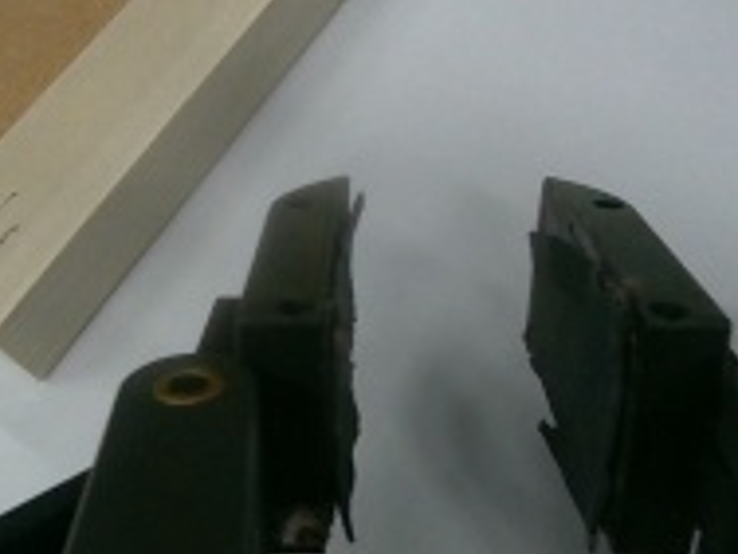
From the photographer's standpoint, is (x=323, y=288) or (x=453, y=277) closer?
(x=323, y=288)

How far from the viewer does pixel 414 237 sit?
143 millimetres

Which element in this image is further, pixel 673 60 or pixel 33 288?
pixel 673 60

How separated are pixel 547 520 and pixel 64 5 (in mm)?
129

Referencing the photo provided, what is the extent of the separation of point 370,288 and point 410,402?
0.066ft

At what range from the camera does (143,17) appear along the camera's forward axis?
0.480 ft

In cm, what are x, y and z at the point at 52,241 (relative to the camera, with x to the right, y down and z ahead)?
(-4.8, -0.5, 12.9)

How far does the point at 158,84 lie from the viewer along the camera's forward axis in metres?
0.140

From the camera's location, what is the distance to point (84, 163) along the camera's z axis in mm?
135

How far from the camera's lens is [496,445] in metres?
0.126

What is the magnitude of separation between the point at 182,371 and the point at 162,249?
3.04 inches

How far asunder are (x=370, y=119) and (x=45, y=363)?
0.069 meters

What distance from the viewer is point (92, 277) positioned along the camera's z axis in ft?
0.447

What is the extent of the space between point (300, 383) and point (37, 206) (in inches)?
3.07

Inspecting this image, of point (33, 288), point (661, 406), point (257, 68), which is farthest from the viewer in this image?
point (257, 68)

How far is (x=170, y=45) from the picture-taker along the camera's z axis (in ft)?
0.473

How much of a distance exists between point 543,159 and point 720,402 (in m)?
0.081

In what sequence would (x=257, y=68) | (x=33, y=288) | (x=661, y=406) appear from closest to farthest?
(x=661, y=406)
(x=33, y=288)
(x=257, y=68)

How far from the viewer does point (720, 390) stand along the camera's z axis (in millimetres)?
74

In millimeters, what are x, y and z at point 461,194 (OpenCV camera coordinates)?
(16, -14, 145)

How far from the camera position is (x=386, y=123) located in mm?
153

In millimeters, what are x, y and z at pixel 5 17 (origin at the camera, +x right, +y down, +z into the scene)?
(-72, -51, 165)
